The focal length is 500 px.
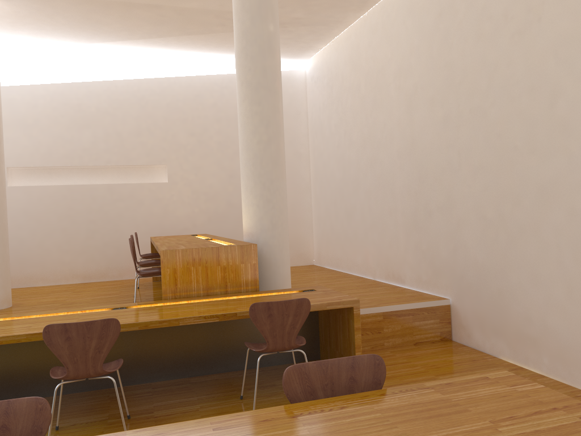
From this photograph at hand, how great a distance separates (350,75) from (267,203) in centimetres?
271

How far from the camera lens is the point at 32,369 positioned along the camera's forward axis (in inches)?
139

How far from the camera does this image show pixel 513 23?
3.67 meters

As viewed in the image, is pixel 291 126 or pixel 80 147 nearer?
pixel 80 147

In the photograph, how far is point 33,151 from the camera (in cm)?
690

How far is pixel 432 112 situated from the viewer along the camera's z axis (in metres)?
4.71

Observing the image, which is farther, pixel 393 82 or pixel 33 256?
pixel 33 256

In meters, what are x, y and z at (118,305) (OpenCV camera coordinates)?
(-1.26, 0.64, 3.67)

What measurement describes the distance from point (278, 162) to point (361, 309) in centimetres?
150

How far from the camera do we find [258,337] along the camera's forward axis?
13.2 ft

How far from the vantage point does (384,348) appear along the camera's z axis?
14.3 feet

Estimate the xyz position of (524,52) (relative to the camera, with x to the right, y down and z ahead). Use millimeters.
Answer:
(1664, -1176, 3577)

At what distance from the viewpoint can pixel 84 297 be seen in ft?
18.6

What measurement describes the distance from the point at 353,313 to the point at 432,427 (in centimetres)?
206

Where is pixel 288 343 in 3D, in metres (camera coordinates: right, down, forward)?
(-0.01, 0.77, 3.10)

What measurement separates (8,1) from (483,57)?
16.1ft

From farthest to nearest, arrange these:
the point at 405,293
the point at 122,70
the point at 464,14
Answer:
the point at 122,70 → the point at 405,293 → the point at 464,14

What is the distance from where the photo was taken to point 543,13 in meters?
3.40

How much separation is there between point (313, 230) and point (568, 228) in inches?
197

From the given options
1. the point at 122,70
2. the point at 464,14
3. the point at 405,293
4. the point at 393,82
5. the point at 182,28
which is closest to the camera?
the point at 464,14

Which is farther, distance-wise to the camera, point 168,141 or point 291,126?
point 291,126

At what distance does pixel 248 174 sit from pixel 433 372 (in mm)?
2276

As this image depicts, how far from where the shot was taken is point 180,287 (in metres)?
3.89
